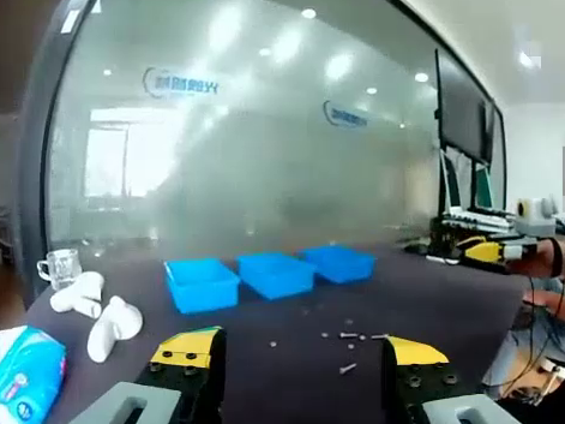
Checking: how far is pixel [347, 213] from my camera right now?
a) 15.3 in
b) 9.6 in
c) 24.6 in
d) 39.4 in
d
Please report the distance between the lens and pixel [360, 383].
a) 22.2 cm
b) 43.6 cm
a
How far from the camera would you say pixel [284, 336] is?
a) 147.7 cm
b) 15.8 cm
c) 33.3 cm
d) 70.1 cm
c
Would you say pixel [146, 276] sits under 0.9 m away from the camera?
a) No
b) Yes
b
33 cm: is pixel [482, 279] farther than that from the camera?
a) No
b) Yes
b
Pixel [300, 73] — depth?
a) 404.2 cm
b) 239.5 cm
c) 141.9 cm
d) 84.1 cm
d
